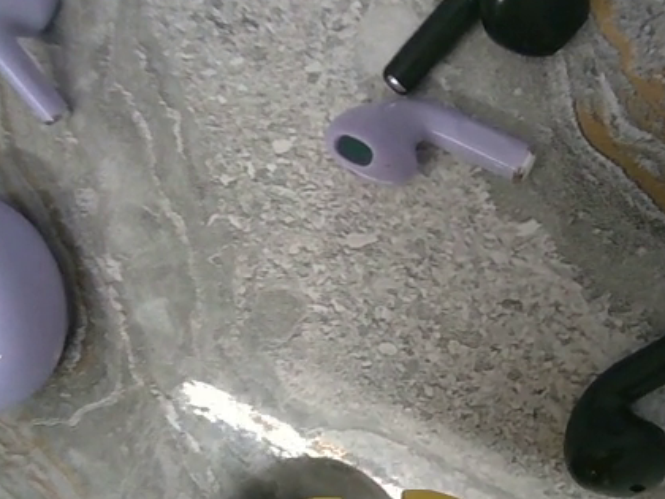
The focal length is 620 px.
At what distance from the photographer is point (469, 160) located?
0.332 feet

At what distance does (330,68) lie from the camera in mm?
111

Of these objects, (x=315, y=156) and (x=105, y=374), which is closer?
(x=315, y=156)

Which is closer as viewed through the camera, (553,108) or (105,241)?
(553,108)

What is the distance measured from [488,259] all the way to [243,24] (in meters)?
0.062

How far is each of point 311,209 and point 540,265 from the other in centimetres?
4.2

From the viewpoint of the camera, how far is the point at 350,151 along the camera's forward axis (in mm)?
95

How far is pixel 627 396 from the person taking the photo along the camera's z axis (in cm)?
9.2

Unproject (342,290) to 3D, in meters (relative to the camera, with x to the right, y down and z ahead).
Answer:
(0.002, 0.008, 0.115)

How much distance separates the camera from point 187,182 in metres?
0.126

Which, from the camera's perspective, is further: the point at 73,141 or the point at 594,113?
the point at 73,141

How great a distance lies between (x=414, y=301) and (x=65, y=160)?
0.082m

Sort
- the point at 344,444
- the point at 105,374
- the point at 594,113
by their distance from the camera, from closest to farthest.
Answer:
the point at 594,113 < the point at 344,444 < the point at 105,374

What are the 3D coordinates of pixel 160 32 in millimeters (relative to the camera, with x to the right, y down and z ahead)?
(-33, -42, 125)

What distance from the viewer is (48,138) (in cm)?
13.9

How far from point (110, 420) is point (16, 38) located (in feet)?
0.272

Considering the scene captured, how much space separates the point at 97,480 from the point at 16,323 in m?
0.044

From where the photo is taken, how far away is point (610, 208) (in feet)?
0.311

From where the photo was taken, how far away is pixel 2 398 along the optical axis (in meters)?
0.134

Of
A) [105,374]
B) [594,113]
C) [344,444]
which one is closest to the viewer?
[594,113]

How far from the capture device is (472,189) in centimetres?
10.3

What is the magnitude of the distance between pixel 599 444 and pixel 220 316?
7.4 centimetres

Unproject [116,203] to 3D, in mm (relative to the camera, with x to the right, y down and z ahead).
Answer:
(-45, -10, 133)
